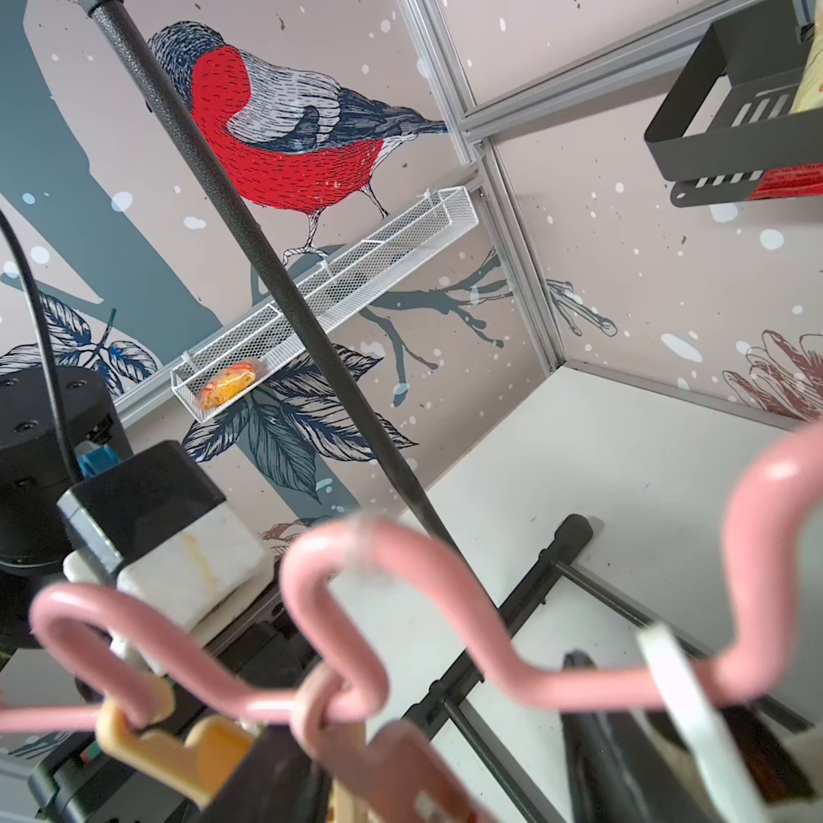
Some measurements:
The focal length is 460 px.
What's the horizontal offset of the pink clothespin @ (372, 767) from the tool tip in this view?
left by 1.4 centimeters

